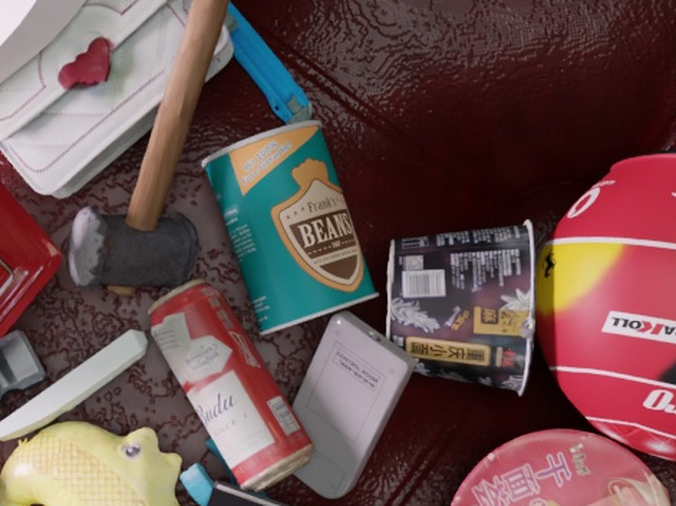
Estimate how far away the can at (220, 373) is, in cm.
104.6
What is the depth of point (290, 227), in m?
0.989
